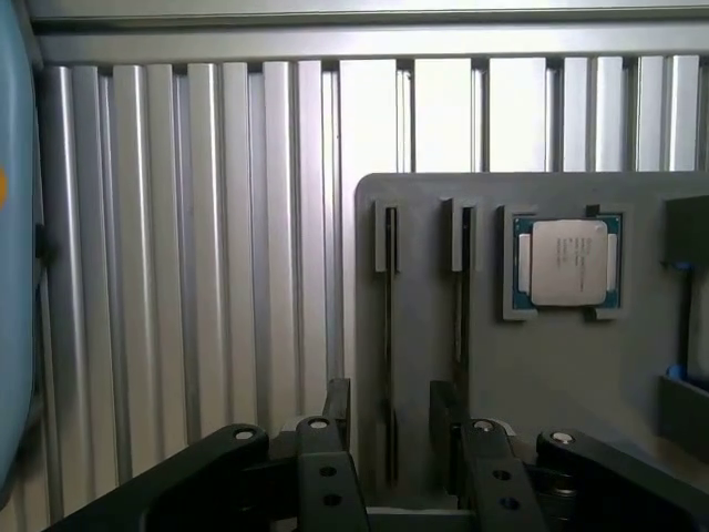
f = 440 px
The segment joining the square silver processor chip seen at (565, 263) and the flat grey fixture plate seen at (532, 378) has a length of 6.4 centimetres.
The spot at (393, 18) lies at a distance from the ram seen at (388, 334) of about 16.9 centimetres.
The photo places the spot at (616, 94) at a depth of 23.2 centimetres.
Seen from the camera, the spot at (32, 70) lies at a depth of 20.2 centimetres.
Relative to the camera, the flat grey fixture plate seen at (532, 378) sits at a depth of 23.1 centimetres.
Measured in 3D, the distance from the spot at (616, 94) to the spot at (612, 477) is 21.7 centimetres.
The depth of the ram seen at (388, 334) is 23.1 centimetres.
